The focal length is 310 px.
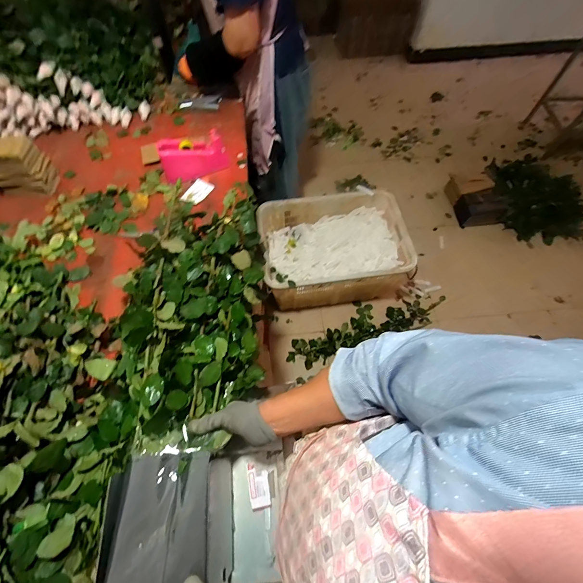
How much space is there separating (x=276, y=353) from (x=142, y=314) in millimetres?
1022

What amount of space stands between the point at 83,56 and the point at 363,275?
4.456 feet

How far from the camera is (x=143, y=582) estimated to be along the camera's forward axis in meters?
0.415

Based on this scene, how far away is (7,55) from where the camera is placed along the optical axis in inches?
38.44

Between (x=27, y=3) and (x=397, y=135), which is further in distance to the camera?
(x=397, y=135)

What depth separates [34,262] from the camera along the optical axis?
0.746 meters

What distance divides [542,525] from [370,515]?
125mm

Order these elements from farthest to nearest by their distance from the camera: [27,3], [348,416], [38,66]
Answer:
[27,3]
[38,66]
[348,416]

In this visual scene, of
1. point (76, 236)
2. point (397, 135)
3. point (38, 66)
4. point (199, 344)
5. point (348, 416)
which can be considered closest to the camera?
point (348, 416)

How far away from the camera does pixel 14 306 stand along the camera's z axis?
650 millimetres

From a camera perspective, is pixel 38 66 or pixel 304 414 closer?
pixel 304 414

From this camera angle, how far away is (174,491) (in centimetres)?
47.4

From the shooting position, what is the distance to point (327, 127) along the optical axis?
232.1 centimetres

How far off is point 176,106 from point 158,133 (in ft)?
0.453

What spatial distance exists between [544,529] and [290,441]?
511 mm

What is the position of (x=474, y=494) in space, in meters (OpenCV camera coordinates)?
(0.104, 0.116, 0.175)

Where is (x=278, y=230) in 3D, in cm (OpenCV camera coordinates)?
(-7.1, -33.1, 164.9)

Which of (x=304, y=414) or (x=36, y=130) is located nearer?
(x=304, y=414)

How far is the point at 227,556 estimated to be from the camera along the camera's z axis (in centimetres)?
53.6

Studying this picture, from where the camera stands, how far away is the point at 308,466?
408mm

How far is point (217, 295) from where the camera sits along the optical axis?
671mm

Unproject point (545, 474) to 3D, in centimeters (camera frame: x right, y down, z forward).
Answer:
(12.9, 9.3, 15.5)

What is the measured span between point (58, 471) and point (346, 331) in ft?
4.164
